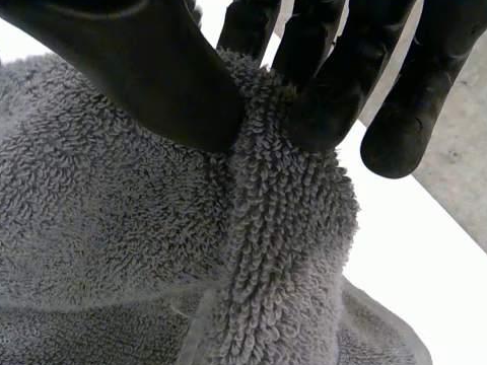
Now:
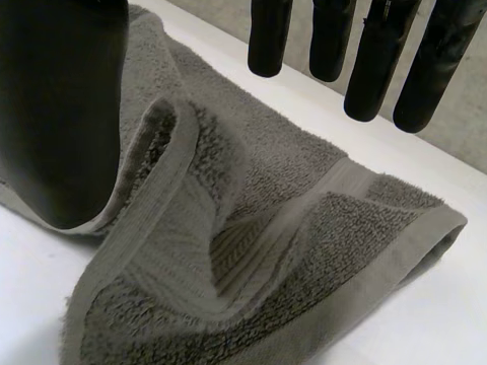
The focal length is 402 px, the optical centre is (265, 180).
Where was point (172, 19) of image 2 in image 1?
hidden
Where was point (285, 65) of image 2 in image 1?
hidden
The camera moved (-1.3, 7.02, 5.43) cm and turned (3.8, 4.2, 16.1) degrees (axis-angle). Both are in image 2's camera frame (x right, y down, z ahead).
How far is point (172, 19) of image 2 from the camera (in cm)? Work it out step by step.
Match in image 1: hidden, so can't triangulate
Depth by eye ≈ 72.0 cm
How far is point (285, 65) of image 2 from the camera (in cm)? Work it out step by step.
Match in image 1: hidden, so can't triangulate
Depth by eye ≈ 73.2 cm
